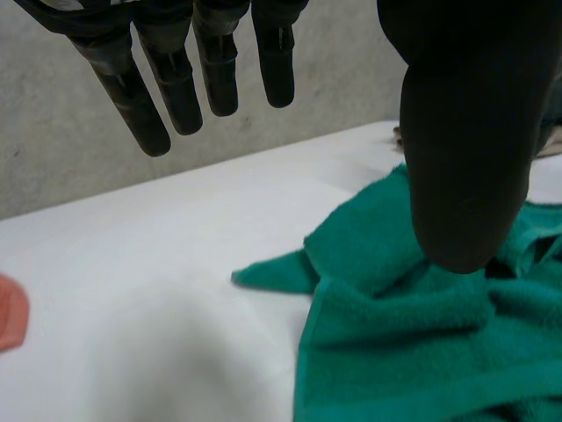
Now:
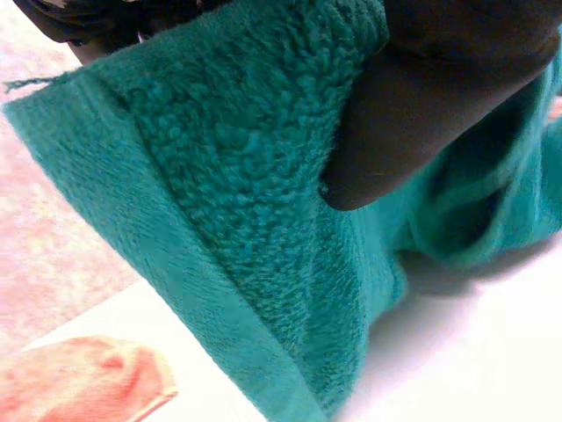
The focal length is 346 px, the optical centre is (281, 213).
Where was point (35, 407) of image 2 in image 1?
out of view
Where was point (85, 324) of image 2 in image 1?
out of view
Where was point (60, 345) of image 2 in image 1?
out of view
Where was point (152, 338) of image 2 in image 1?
[24, 275]
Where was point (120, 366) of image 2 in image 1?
out of view
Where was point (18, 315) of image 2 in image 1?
out of view
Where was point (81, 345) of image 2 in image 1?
out of view
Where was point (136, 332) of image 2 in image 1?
[11, 265]
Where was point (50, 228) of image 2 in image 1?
out of view
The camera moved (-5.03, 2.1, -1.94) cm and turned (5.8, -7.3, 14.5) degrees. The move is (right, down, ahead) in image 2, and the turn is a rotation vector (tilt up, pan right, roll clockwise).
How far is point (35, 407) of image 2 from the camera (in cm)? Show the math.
Same point in image 1: out of view, so can't triangulate
Depth ≈ 32.0 cm
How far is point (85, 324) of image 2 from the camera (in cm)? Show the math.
Same point in image 1: out of view, so can't triangulate
Depth ≈ 57.0 cm
